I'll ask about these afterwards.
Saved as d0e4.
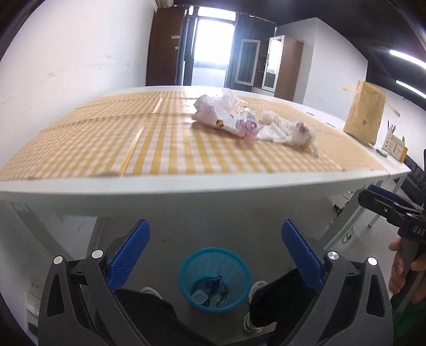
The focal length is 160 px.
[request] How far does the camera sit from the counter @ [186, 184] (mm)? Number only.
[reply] 173
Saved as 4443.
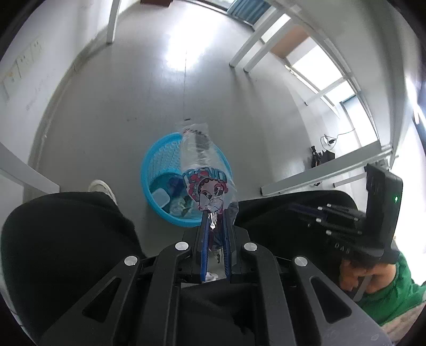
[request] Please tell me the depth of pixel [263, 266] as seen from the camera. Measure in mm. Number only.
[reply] 66
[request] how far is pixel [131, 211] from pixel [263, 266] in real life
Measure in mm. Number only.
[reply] 602
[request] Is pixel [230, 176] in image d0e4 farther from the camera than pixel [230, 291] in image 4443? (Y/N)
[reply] N
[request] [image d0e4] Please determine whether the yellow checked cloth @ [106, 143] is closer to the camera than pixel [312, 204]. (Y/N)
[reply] Y
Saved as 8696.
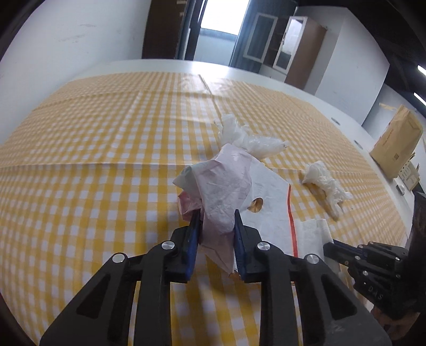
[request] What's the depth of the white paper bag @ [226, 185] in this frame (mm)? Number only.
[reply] 106
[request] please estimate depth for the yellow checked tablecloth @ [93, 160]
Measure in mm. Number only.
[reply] 177
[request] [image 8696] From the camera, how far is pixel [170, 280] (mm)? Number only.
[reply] 66
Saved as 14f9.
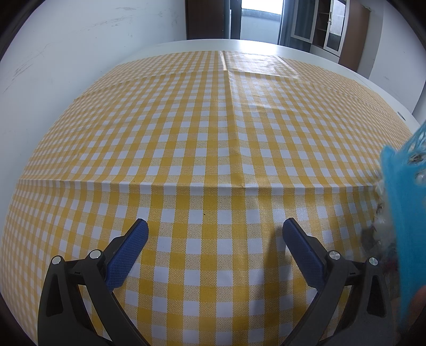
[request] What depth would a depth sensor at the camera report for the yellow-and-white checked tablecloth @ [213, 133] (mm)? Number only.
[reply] 176
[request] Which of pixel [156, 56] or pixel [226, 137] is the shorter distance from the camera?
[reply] pixel [226, 137]
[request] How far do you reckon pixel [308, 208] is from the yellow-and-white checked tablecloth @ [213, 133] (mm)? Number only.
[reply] 123
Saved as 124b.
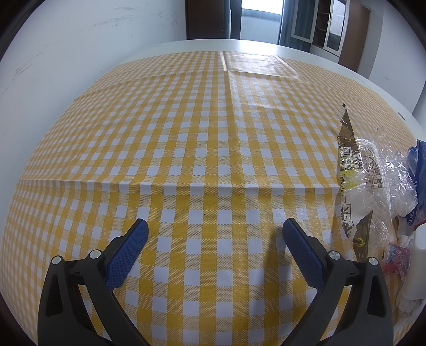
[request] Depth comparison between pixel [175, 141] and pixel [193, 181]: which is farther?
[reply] pixel [175, 141]
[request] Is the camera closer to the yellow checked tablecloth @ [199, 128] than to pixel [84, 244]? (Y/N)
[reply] N
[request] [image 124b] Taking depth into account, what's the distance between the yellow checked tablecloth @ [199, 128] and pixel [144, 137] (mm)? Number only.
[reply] 67
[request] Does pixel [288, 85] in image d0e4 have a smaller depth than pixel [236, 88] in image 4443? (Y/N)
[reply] N
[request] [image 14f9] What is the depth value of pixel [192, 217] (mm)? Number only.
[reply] 121
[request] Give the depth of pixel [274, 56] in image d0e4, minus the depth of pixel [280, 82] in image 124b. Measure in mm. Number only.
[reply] 1872
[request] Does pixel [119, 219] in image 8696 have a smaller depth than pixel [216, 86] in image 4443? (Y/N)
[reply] Y
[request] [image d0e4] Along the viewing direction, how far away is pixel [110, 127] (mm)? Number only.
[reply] 290
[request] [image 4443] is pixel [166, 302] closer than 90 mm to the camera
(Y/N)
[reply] Y
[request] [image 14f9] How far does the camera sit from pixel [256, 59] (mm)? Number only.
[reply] 379
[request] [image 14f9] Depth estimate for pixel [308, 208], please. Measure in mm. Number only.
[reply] 124
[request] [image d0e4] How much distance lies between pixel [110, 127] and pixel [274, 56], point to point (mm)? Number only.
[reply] 3003
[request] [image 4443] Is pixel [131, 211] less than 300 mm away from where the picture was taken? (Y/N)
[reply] N
